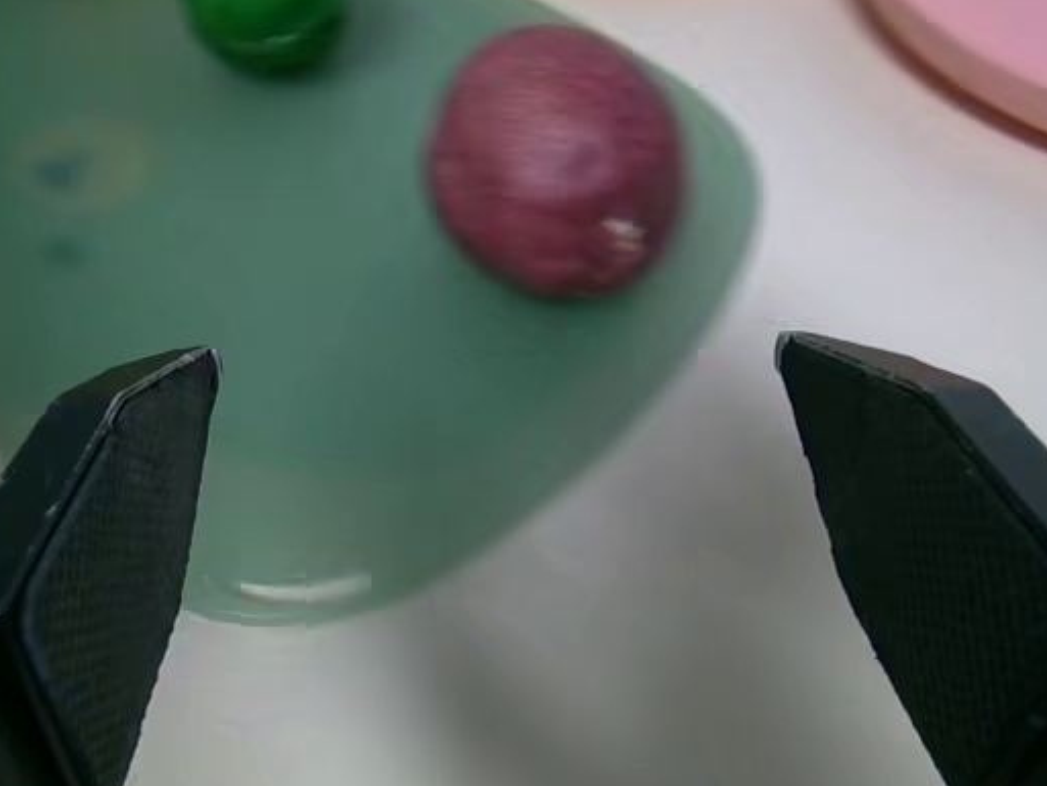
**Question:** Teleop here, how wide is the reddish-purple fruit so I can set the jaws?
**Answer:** About 5.5 cm across.

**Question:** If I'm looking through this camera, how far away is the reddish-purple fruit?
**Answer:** It's about 16.3 cm away.

